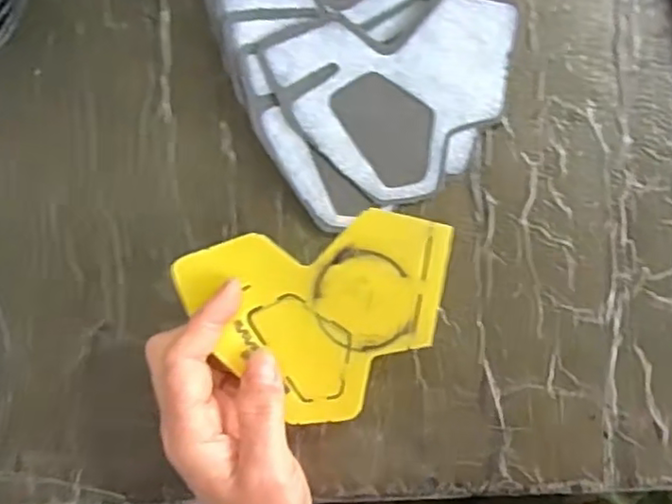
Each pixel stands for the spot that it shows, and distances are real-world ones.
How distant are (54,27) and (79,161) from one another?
71mm

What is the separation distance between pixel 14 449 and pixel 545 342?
0.306m

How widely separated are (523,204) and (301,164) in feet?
0.383

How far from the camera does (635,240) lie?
0.319 metres

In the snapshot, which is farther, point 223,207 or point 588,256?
point 223,207

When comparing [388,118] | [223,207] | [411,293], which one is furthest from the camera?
[223,207]

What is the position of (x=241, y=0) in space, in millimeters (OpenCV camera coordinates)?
(-42, -118, 333)

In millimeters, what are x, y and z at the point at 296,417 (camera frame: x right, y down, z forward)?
(-18, 83, 321)

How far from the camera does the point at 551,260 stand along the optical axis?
1.079 ft

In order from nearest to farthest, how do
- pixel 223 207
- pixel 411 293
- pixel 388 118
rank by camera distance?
pixel 411 293
pixel 388 118
pixel 223 207

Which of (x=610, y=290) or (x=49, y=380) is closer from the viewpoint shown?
(x=610, y=290)

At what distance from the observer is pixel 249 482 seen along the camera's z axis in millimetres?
290

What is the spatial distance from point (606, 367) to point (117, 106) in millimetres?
300

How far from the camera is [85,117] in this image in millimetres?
389

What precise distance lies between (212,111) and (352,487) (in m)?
0.218

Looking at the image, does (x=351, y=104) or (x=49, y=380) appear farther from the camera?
(x=49, y=380)

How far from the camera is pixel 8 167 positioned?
40.2 cm

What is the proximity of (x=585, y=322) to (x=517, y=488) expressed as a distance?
9.7 centimetres

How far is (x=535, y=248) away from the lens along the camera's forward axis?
0.331 meters

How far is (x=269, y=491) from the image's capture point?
291mm

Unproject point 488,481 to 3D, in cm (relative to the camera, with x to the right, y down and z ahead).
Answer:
(8.2, 12.4, 33.0)

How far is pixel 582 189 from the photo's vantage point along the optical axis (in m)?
0.327

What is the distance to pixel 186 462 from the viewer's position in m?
0.299
